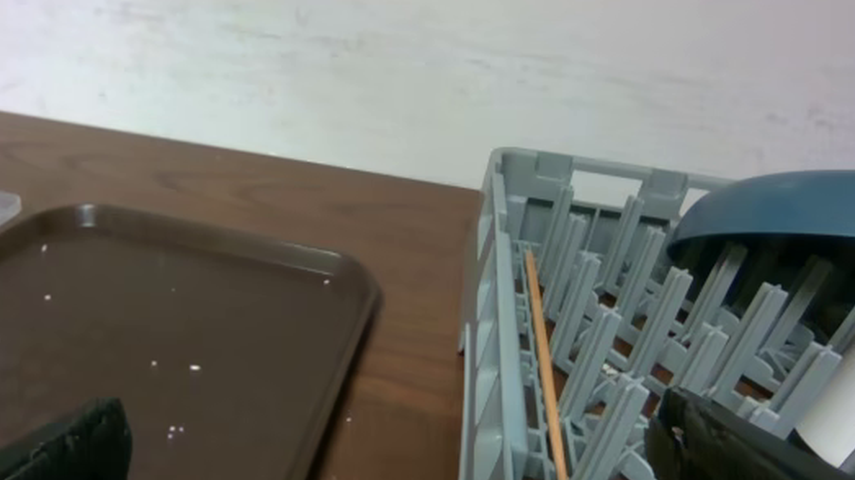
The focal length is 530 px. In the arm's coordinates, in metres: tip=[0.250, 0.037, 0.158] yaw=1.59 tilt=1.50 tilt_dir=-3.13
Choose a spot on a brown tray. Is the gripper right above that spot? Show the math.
Brown tray: at (108, 328)
Going straight down, the gripper lands: below the picture
Error right in the picture ≈ -0.172 m
Error up in the picture ≈ 0.213 m
Picture right, in the arm's axes = (cos(yaw), sin(yaw)) = (cos(1.59), sin(1.59)) = (-0.019, 1.000)
Picture up, in the arm's axes = (-sin(yaw), cos(yaw)) = (-1.000, -0.019)
Move = error right × picture right + error up × picture up = -0.172 × (-0.019, 1.000) + 0.213 × (-1.000, -0.019) = (-0.210, -0.176) m
Goal = tip + move = (0.250, 0.037) + (-0.210, -0.176) = (0.040, -0.139) m
Length of the move = √((-0.210)² + (-0.176)²) = 0.274 m
Lined up (within 0.02 m)? 0.274 ≥ 0.02, so no
